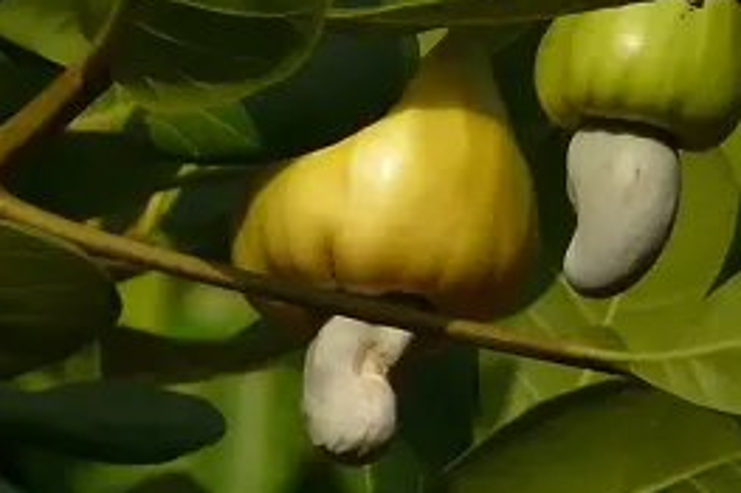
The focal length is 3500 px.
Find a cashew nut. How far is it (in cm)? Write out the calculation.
Location: (618, 207)
Endpoints: (601, 297), (629, 130)
Span in the image = sqrt((629 - 601)^2 + (297 - 130)^2) = 169 px
Real span ≈ 3.3 cm
Depth = focal length * real span / span in the image = 3500 * 3.3 / 169 = 68.3 cm
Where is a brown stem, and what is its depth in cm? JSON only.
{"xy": [288, 285], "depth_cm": 63.1}
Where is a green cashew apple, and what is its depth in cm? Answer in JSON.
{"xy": [640, 108], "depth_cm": 68.3}
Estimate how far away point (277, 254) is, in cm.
69.2
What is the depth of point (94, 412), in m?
0.769
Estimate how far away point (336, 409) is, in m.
0.670
